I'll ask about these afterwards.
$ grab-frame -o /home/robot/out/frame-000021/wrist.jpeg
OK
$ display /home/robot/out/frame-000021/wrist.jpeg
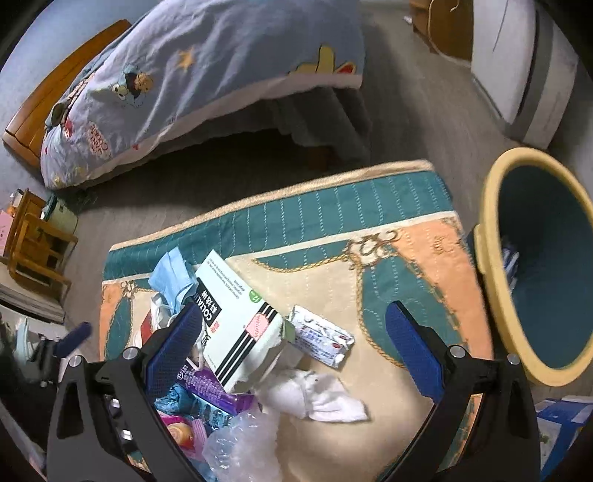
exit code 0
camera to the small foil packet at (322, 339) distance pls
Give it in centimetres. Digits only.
16.7

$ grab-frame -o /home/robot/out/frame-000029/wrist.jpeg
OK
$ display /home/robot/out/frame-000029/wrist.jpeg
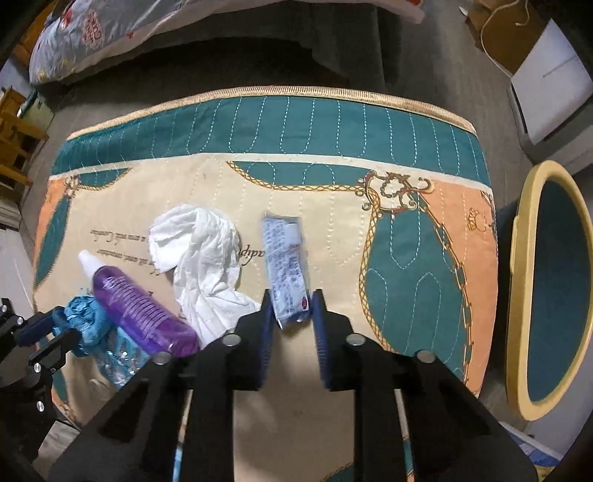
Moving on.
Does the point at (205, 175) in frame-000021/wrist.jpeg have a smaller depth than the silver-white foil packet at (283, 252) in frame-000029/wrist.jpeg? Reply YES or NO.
NO.

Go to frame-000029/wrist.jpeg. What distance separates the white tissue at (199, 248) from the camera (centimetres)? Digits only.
12.2

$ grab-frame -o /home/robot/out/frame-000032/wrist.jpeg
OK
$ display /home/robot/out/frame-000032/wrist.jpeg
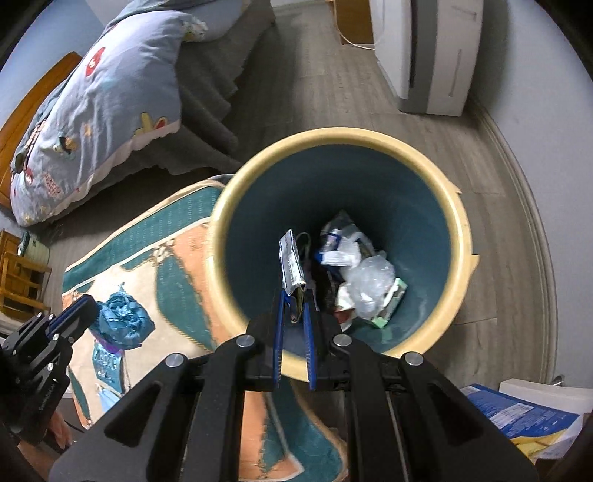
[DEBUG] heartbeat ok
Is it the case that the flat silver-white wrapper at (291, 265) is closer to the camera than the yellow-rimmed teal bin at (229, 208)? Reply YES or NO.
YES.

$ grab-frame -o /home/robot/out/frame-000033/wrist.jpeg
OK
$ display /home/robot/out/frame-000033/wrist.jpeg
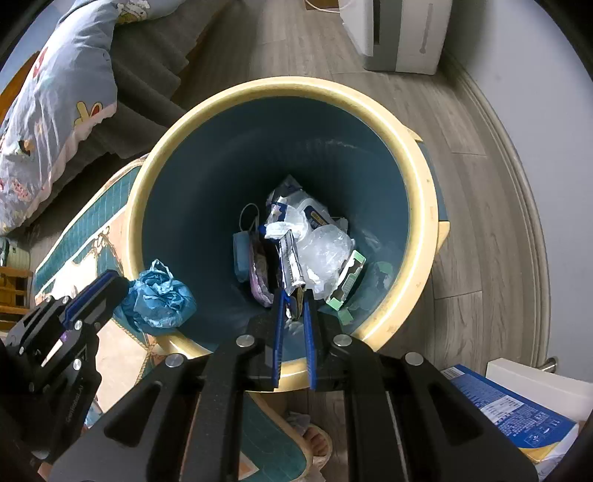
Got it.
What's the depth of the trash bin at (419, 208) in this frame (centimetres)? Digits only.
12.8

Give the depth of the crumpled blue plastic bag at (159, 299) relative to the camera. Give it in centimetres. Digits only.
12.8

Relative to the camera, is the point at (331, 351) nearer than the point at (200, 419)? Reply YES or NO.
NO.

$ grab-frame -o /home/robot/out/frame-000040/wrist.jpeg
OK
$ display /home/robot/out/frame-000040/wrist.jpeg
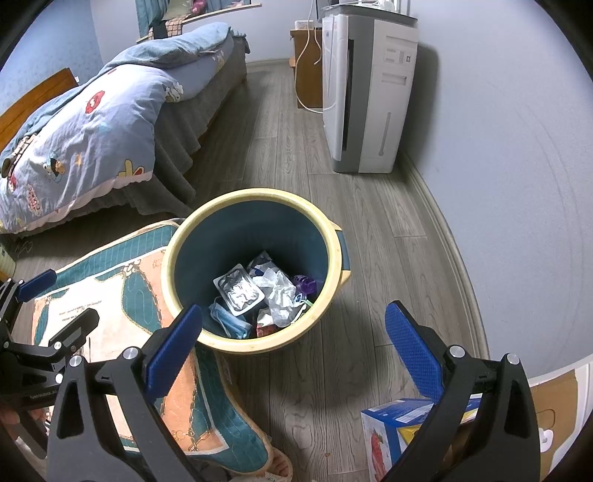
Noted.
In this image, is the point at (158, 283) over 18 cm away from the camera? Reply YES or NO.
YES.

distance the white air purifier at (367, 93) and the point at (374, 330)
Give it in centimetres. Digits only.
64.8

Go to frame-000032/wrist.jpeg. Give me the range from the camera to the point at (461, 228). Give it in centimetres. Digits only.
16.4

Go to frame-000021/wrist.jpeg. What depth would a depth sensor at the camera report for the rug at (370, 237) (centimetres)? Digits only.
19.5

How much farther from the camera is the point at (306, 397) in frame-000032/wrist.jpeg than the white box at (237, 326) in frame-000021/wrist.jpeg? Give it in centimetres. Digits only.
13.8

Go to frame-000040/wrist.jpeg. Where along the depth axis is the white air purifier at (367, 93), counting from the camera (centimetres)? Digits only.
54.1

